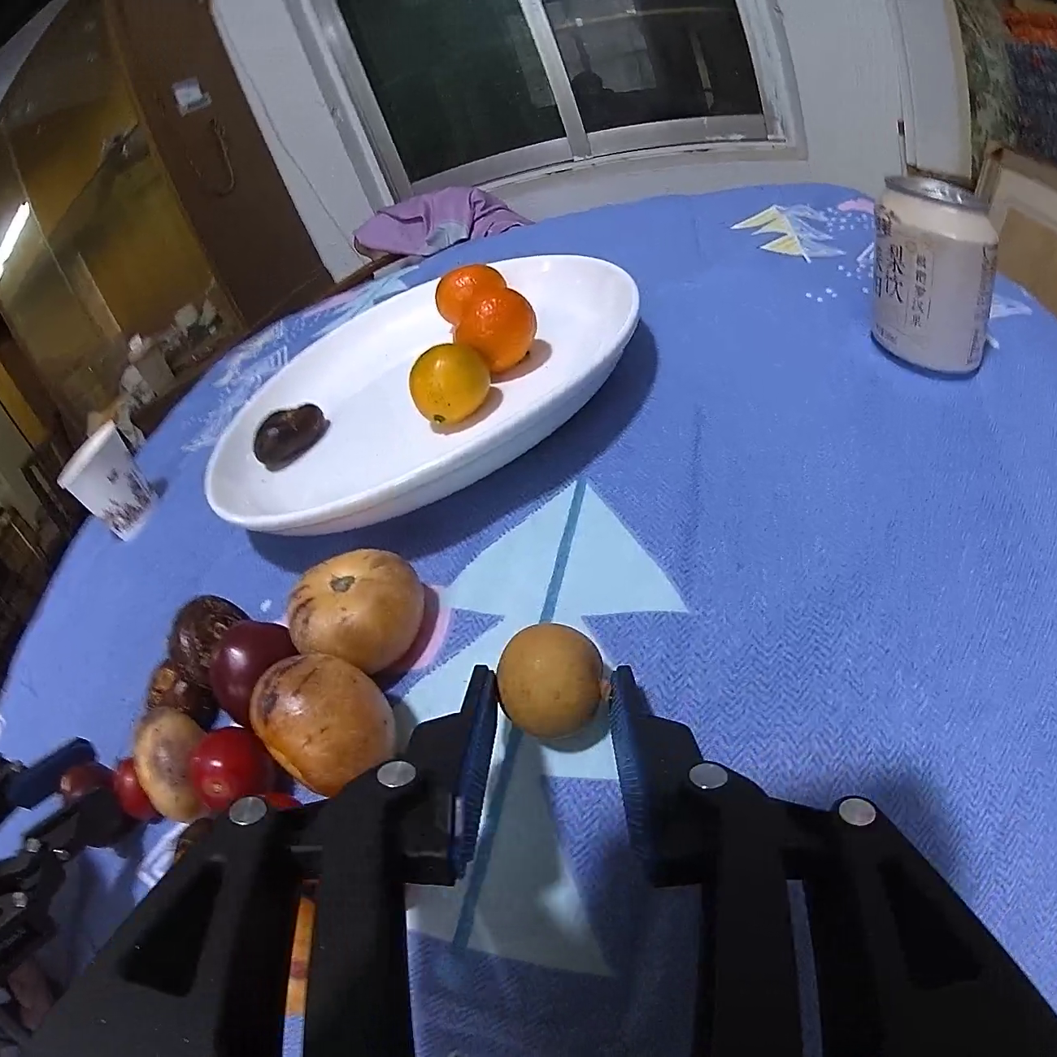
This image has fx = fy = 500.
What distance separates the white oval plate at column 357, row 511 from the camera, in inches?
approximately 6.7 in
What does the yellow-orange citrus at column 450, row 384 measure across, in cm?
approximately 3.8 cm
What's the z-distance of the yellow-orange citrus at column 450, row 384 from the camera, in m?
approximately 0.209 m
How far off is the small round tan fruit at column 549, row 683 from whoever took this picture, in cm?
approximately 11.3 cm
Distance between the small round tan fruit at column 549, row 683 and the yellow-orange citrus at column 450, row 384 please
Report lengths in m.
approximately 0.150 m
